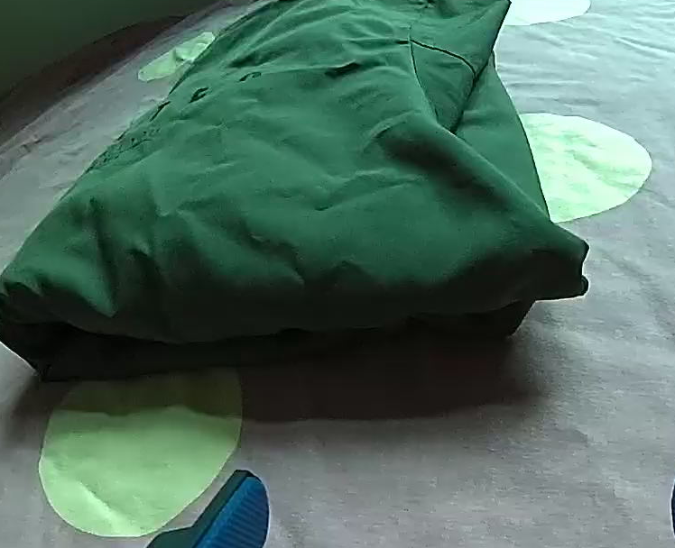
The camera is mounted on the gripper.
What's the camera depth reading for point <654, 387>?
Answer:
Along the camera's viewing axis, point <654, 387> is 5.9 inches out.
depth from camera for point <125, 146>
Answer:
The camera's distance to point <125, 146> comes out to 11.6 inches.
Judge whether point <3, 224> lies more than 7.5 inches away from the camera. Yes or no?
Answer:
Yes.
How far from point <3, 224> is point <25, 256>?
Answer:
The actual distance between point <25, 256> and point <3, 224> is close to 10.2 inches.
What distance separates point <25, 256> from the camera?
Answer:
Relative to the camera, point <25, 256> sits at a depth of 9.1 inches.
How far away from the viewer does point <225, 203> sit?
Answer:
Along the camera's viewing axis, point <225, 203> is 8.0 inches out.
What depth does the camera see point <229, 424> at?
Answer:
In this image, the depth of point <229, 424> is roughly 7.7 inches.
